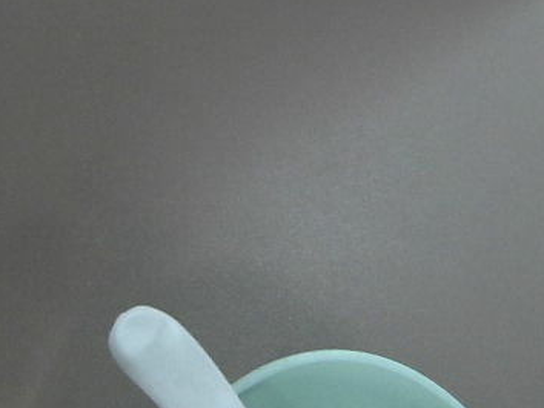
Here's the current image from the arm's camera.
Quick one: depth of point (37,278)?
The depth at point (37,278) is 25.8 centimetres.
How distant is point (490,370) from point (478,207)?
Going straight from point (478,207) to point (490,370) covers 7.9 centimetres.
distance from camera to point (358,92)?
The estimated depth of point (358,92) from the camera is 35.5 centimetres.
Am I right that point (487,80) is closer to the camera than point (490,370), or not? (yes/no)
No.
Estimate how far from the lens point (237,359) is.
The camera is separated from point (237,359) by 27.8 centimetres.
distance camera point (478,207)
The depth of point (478,207) is 35.8 centimetres.
More than 20 centimetres between the camera and point (312,163)? (yes/no)
Yes.
